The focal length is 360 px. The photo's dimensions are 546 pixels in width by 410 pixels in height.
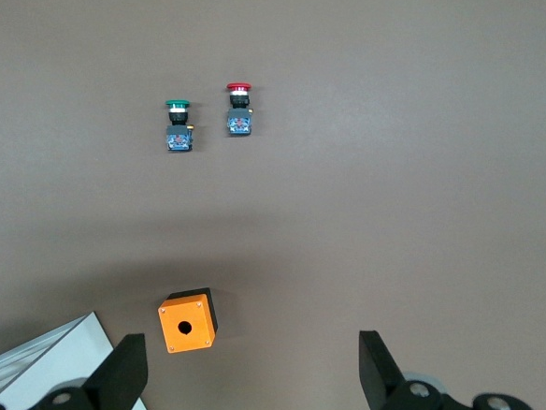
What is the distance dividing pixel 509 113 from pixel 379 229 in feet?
0.926

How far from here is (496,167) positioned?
0.594 m

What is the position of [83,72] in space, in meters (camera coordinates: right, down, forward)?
(-0.310, -0.217, 0.592)

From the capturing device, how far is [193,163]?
607 mm

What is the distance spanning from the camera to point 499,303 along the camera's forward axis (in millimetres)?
624

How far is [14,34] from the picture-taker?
1.924ft

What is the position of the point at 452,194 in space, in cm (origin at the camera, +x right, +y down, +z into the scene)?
(30.2, -1.8, 60.2)

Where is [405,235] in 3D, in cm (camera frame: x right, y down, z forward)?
(22.6, 5.2, 61.3)

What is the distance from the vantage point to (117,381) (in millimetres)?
122

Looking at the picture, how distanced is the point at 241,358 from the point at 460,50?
0.640 metres

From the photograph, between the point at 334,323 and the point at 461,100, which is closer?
the point at 461,100

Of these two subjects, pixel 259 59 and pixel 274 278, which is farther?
pixel 274 278

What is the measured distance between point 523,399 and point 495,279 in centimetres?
23.6

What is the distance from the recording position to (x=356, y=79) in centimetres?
58.2

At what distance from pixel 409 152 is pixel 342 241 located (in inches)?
7.30

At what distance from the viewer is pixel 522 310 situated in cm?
62.5

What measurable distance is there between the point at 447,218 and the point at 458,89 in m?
0.212

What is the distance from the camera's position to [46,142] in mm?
608

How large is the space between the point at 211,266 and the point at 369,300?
28.2cm

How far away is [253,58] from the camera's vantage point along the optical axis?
0.582 meters
